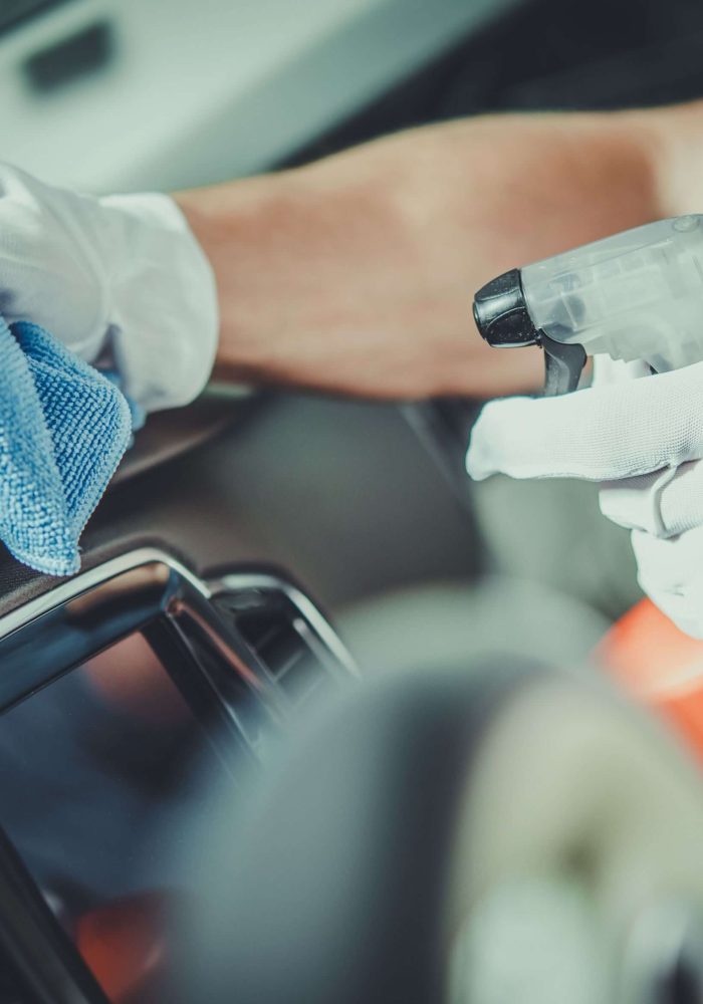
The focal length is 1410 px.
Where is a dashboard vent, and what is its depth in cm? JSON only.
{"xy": [284, 635], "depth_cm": 66.9}
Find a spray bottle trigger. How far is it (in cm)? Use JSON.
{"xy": [561, 365], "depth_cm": 54.1}
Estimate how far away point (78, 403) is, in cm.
52.3
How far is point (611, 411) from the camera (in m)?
0.532
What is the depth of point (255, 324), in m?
0.722
